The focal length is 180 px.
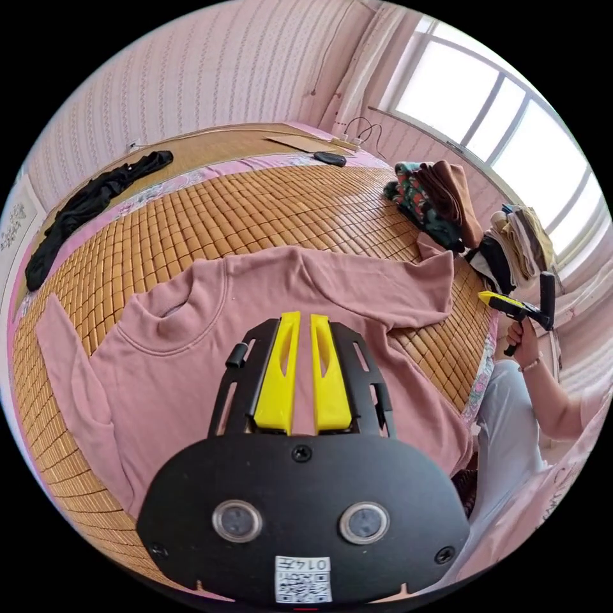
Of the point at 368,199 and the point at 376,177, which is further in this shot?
the point at 376,177

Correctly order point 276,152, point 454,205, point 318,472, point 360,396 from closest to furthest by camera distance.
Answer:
point 318,472, point 360,396, point 454,205, point 276,152

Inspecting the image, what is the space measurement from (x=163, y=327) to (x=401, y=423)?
0.372m

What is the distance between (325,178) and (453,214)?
1.421ft

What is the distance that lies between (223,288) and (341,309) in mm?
186

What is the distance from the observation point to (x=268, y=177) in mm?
464

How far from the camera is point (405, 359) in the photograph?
0.253m

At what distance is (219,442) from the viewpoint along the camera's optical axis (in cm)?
4.6

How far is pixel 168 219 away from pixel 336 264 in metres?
0.400

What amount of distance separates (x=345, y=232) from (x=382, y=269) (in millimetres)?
125

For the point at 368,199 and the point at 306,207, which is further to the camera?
the point at 368,199

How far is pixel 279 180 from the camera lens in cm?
46.1

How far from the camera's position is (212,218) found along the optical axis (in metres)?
0.336

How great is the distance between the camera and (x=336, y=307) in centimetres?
28.7

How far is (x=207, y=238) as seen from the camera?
1.006 ft

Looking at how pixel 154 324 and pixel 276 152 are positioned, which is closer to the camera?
pixel 154 324

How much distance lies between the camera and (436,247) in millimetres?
491

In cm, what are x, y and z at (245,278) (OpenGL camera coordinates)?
(-9.8, 5.4, -26.9)

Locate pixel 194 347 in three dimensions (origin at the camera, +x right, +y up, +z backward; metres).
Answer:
(-0.152, -0.045, -0.211)

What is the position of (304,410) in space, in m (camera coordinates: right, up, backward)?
(-0.005, -0.124, -0.209)

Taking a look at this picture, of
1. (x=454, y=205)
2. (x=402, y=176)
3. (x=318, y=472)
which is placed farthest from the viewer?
(x=402, y=176)

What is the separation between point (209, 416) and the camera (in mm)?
174
